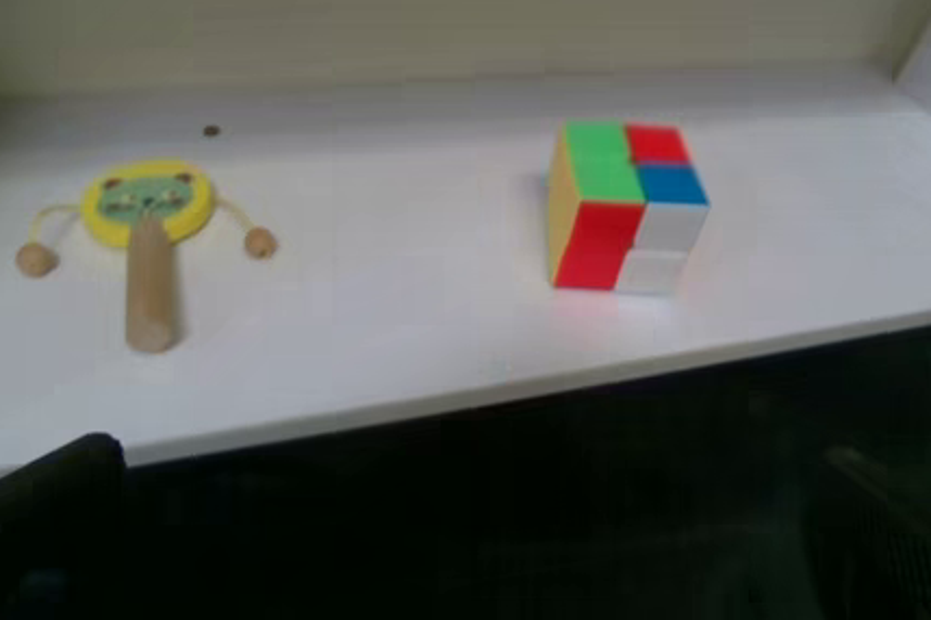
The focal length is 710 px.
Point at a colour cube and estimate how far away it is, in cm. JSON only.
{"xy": [628, 198], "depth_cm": 26.0}
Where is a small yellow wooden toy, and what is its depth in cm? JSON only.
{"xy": [150, 204], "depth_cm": 28.9}
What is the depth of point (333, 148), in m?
0.34
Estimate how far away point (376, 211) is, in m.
0.32
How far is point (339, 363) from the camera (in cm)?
25.4
